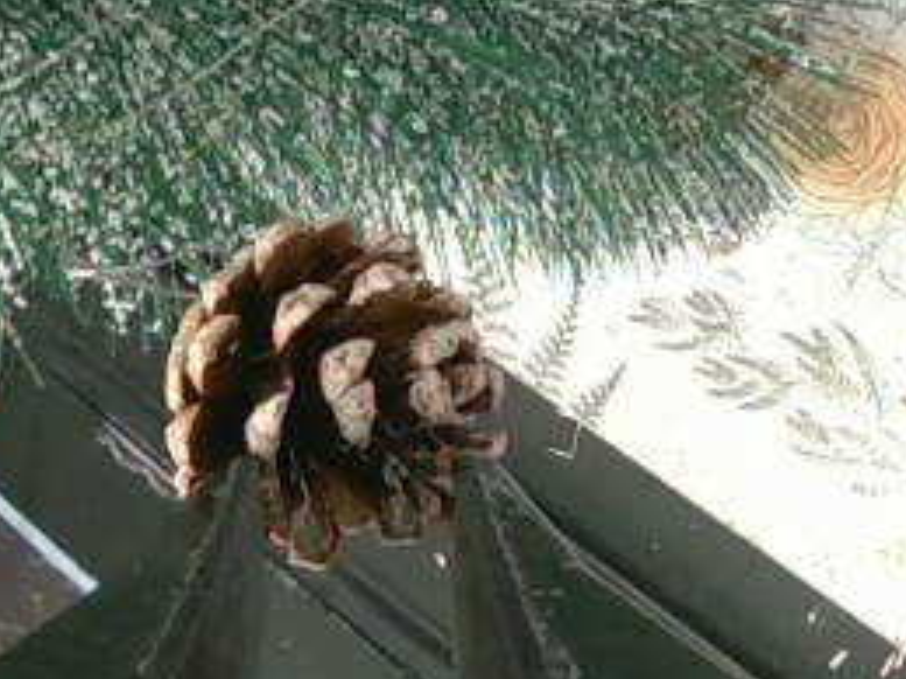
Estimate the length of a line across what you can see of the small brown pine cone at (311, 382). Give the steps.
True size: about 3.6 cm
Edge pixels: (217, 271), (430, 522)
Size in the image = sqrt((430 - 217)^2 + (522 - 271)^2) = 329 px
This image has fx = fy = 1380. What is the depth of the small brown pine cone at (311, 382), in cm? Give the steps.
Distance from the camera = focal length * true size / size in the image = 1380 * 3.6 / 329 = 15.1 cm
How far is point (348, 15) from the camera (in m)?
0.20
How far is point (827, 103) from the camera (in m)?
0.34
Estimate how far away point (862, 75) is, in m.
0.34
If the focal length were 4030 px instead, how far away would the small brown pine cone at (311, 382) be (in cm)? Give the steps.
Distance from the camera = focal length * true size / size in the image = 4030 * 3.6 / 329 = 44.1 cm
